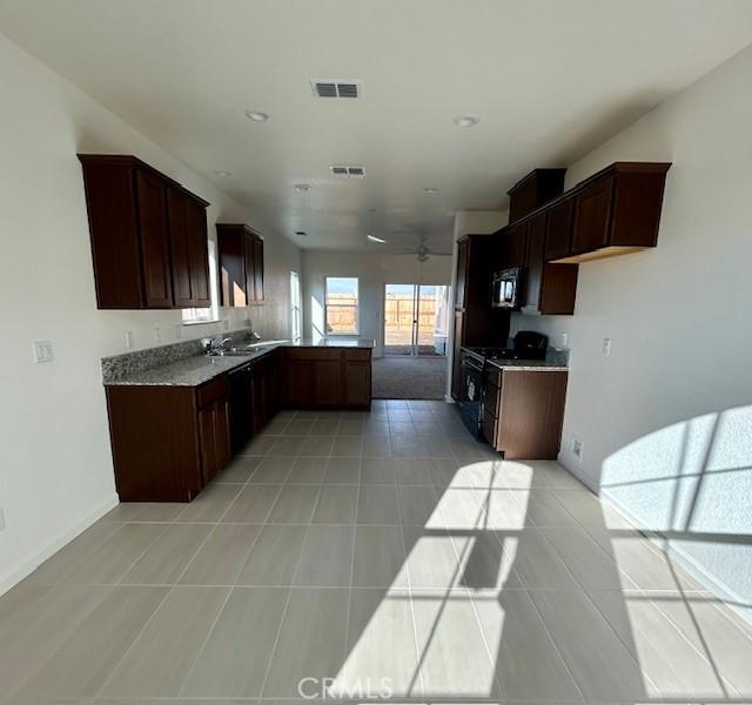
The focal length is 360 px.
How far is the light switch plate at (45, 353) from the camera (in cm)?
199.9
